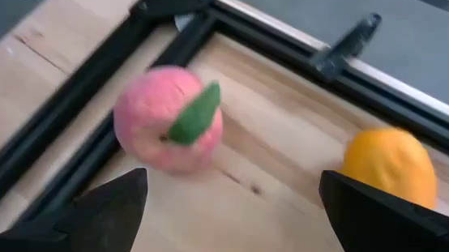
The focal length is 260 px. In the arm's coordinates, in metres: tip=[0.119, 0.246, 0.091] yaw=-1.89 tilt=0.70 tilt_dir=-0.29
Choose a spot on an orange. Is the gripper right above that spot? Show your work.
Orange: pixel (391, 164)
Going straight down, the gripper lands at: (232, 206)
Offset right in the image ≈ 0.113 m
Offset up in the image ≈ 0.025 m
Image right, in the arm's axes = (cos(yaw), sin(yaw)) = (cos(-1.89), sin(-1.89)) = (-0.314, -0.949)
Image up, in the arm's axes = (-sin(yaw), cos(yaw)) = (0.949, -0.314)
Move = offset right * image right + offset up * image up = 0.113 * (-0.314, -0.949) + 0.025 * (0.949, -0.314) = (-0.012, -0.115) m
Target = tip + move = (0.119, 0.246) + (-0.012, -0.115) = (0.107, 0.131) m
Distance to move = sqrt((-0.012)^2 + (-0.115)^2) = 0.116 m
Lined up (within 0.02 m)? 0.116 >= 0.02, so no
